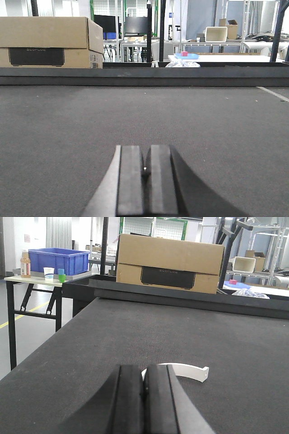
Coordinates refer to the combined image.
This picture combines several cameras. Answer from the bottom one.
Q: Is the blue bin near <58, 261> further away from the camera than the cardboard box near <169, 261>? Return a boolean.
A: true
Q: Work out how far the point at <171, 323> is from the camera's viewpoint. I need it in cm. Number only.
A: 74.8
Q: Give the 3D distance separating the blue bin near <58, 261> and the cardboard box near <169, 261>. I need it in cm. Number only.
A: 88.5
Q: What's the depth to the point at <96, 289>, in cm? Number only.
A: 97.8
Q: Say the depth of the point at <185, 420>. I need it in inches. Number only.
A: 2.9
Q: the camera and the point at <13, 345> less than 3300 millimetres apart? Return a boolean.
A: true
